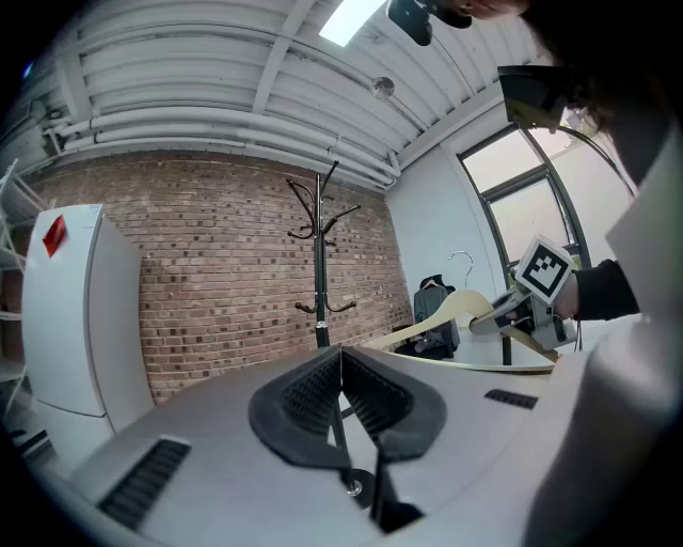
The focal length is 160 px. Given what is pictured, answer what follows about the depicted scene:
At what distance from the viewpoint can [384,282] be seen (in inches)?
74.62

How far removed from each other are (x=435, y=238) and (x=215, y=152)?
256.1 cm

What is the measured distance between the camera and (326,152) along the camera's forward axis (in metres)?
1.437

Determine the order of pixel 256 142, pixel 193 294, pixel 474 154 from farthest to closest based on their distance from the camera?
pixel 474 154 → pixel 256 142 → pixel 193 294

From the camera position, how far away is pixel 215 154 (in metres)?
1.063

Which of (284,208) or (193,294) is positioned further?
(284,208)

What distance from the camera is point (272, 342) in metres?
1.077

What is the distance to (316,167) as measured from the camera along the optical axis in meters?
1.653

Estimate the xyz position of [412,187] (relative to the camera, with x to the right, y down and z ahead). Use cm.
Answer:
(99.2, -119.8, 202.8)

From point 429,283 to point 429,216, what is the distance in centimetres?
86.2

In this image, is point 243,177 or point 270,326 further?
point 243,177

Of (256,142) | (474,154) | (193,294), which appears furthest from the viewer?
(474,154)

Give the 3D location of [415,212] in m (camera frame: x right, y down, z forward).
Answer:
(0.998, -0.816, 2.012)

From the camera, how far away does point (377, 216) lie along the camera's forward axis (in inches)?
83.97

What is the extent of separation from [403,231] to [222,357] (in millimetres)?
2430

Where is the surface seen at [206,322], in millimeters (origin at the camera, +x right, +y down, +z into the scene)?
(-901, 334, 858)

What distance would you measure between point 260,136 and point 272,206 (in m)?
0.663

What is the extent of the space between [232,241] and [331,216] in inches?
39.38

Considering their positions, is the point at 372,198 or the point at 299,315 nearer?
the point at 299,315

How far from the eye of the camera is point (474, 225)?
55.92 inches

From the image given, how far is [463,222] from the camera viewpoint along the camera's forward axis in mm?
1514

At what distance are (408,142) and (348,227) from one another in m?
1.607

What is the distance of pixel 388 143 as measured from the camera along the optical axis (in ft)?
6.039
